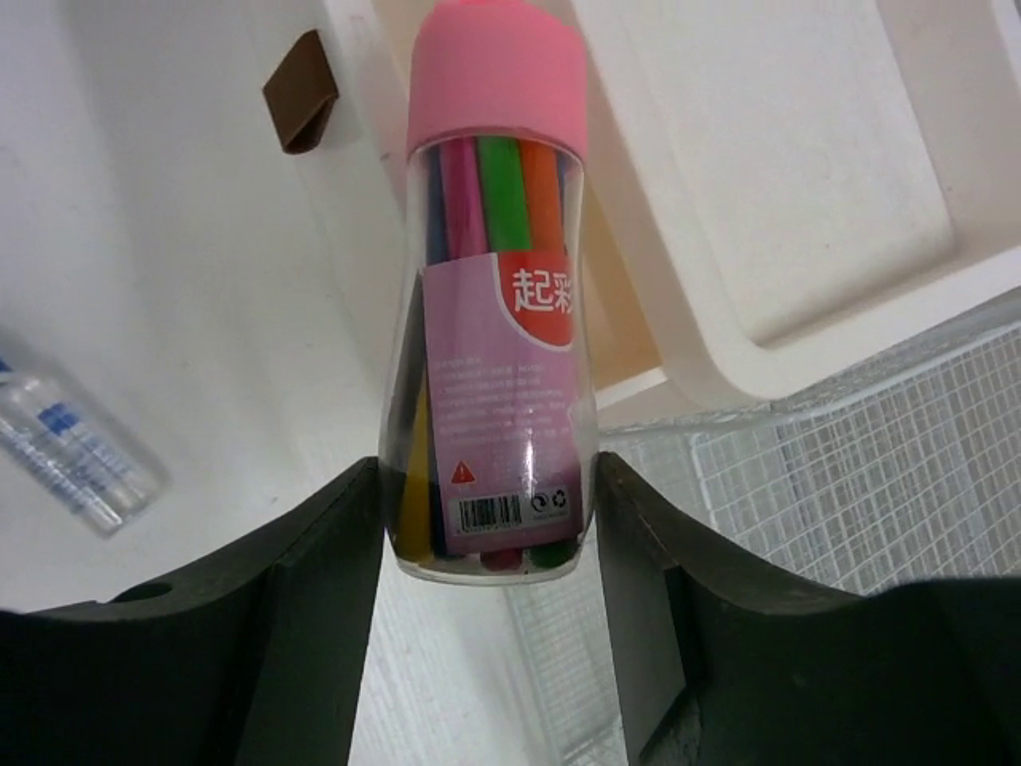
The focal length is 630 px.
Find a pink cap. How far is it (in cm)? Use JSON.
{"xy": [498, 77], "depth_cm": 13.1}
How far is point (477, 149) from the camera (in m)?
0.131
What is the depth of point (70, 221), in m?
0.329
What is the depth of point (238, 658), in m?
0.070
